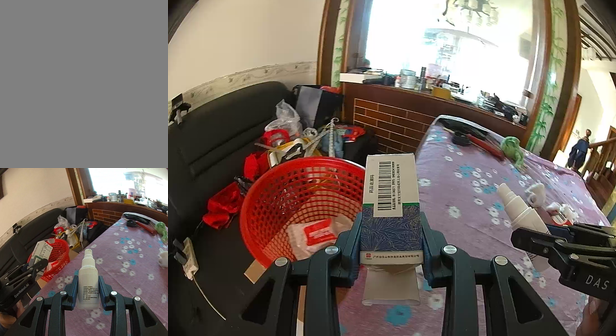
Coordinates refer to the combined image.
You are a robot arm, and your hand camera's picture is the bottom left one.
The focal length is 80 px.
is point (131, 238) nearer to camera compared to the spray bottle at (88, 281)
Nope

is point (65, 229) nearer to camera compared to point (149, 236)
Nope

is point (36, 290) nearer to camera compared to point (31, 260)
Nope

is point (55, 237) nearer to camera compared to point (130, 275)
Nope

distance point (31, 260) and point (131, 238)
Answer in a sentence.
I'd say 387 millimeters.

